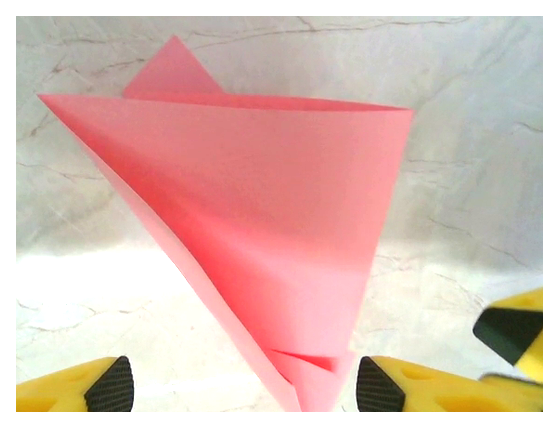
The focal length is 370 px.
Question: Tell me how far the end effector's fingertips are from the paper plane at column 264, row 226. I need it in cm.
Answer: 6.0 cm

